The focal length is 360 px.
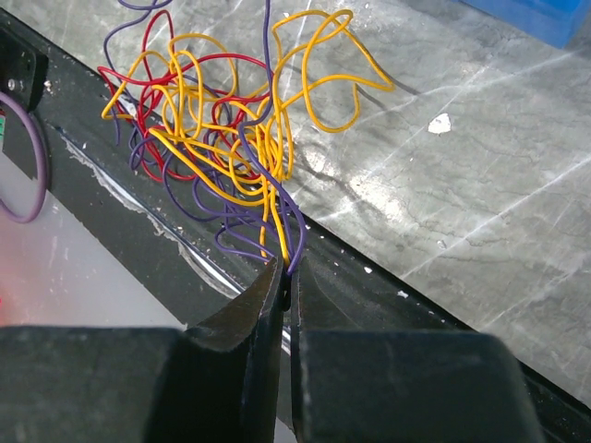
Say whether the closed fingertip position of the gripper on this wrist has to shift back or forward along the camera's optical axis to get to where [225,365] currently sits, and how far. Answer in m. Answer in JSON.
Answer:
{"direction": "back", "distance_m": 0.105}

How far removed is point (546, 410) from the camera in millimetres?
151

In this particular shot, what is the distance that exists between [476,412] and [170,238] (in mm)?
247

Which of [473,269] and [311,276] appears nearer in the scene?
[311,276]

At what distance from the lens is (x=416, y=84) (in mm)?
166

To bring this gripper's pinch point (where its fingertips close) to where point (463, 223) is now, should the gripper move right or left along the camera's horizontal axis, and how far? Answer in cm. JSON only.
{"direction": "right", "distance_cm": 7.7}

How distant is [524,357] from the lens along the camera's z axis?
0.15m

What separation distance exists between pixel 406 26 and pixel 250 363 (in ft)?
0.54

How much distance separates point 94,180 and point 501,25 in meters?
0.29

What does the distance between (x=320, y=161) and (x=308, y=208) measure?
0.03 m

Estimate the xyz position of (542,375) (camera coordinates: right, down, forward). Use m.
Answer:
(0.101, 0.066, 0.152)

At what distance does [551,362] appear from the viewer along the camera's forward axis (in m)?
0.15

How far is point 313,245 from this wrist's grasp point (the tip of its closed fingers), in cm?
5.3

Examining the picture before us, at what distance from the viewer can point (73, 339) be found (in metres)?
0.03

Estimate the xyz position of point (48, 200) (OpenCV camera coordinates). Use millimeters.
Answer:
(-237, -17, 333)

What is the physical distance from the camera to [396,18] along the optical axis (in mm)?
167

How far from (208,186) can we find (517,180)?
17.2 centimetres

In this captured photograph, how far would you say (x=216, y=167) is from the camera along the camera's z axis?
214mm

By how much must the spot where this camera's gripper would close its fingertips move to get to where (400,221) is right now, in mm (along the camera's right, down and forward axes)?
(52, -17, 26)

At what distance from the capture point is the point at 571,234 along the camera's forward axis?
142 mm

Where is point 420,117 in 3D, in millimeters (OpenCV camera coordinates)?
(54, -47, 166)

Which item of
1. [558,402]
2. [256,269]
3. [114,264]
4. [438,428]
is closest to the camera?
[438,428]

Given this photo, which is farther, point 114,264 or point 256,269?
point 114,264

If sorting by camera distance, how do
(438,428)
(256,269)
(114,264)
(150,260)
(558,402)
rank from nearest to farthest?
(438,428), (558,402), (256,269), (150,260), (114,264)

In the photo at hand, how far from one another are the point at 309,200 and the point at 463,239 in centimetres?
8.0

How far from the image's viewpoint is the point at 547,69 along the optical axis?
5.55 inches

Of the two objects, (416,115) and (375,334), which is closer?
(375,334)
